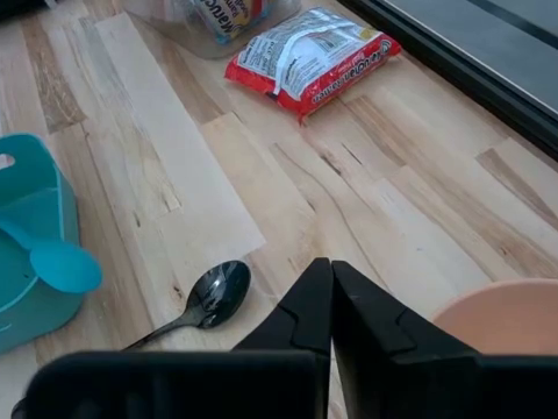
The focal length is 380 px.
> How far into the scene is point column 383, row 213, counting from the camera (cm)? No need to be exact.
28 cm
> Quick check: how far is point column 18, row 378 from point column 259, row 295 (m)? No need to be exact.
0.17 m
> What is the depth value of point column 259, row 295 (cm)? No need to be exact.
26 cm
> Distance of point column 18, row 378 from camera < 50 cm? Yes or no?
yes
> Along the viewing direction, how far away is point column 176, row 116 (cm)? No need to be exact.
38 cm
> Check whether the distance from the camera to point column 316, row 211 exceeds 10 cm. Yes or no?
yes
